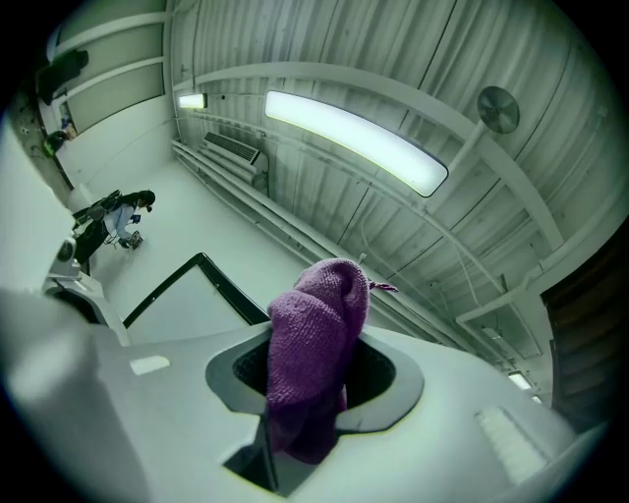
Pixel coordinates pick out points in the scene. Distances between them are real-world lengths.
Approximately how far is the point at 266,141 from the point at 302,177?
0.611 meters

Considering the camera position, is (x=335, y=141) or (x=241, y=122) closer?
(x=335, y=141)

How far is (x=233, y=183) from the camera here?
158.9 centimetres

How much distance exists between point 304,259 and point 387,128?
1.499 metres

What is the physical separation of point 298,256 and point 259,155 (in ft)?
4.033

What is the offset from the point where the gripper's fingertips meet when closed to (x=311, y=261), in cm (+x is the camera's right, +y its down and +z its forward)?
(-4.7, 9.2, 148.8)

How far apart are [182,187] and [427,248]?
12.138ft

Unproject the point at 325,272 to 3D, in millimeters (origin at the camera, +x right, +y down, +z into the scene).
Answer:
(6, 14, 84)

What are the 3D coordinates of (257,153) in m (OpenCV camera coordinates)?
(-0.617, -0.992, 1.348)

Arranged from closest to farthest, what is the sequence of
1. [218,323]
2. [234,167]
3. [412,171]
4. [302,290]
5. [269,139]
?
[302,290] → [218,323] → [412,171] → [269,139] → [234,167]

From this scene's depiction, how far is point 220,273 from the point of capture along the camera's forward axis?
0.603 feet

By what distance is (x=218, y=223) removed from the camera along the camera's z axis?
1.809 metres

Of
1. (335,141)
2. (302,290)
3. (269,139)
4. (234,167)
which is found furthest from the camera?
(234,167)

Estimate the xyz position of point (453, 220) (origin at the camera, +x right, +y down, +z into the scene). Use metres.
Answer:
(1.030, -0.209, 0.873)

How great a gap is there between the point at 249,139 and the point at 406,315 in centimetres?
266.9

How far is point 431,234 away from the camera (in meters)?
1.048

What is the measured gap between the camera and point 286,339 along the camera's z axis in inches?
2.39

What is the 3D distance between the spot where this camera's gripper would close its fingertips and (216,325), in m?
0.109

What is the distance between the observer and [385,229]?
4.253ft

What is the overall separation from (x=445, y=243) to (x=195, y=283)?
1492 mm

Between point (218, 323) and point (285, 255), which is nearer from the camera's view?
point (218, 323)

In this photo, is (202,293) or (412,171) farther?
(412,171)

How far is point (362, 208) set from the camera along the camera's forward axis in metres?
1.313

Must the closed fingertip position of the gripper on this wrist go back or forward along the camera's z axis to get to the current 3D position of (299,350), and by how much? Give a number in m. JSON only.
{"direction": "back", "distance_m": 0.049}

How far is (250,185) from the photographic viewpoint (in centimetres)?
159.1

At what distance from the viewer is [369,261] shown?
1.657 metres

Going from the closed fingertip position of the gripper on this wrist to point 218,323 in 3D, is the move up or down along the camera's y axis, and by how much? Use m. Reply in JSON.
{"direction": "down", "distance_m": 0.029}
